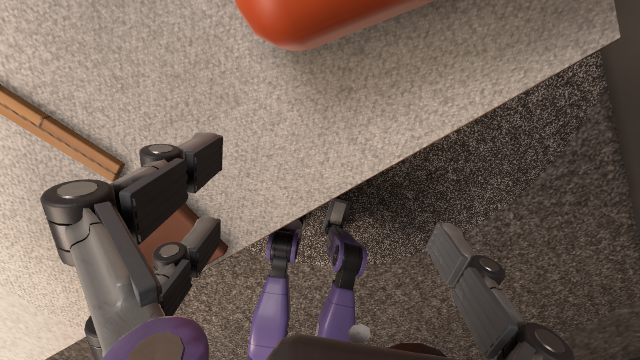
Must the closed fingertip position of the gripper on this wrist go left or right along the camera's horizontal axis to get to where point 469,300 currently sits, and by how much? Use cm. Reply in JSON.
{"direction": "right", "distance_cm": 6.2}

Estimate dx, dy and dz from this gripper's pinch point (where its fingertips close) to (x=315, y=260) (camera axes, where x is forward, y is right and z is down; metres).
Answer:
(1.243, -0.030, 0.423)

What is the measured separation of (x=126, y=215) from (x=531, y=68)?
1.228 ft

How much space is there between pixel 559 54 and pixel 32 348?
3.444 ft

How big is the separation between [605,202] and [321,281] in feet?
4.673

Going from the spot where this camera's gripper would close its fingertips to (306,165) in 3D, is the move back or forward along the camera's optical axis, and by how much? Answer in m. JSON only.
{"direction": "forward", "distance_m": 0.183}

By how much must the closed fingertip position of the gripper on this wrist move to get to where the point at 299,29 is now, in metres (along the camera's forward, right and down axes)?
(0.008, -0.018, -0.117)

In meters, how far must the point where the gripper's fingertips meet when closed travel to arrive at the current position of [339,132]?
0.182

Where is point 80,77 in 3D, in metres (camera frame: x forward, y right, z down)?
(0.301, -0.285, -0.122)

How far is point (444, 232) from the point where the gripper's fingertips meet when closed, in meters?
0.066

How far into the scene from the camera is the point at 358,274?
0.767 meters

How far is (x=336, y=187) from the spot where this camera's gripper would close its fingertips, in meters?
0.196

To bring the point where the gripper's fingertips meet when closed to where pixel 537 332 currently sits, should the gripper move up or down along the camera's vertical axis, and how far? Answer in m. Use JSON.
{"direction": "down", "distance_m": 0.033}

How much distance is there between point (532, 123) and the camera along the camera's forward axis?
1030 millimetres

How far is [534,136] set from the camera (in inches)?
41.41

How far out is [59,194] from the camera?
0.218 ft

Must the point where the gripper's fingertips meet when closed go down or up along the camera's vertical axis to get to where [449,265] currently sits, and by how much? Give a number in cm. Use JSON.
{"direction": "down", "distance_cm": 2.4}

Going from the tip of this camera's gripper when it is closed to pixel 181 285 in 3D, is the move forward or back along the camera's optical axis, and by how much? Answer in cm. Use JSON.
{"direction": "back", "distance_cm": 3.3}

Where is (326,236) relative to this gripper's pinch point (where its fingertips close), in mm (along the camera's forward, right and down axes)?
(1169, 29, 274)

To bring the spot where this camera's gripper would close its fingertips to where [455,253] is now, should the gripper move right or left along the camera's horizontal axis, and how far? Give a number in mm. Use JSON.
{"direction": "right", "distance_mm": 64}
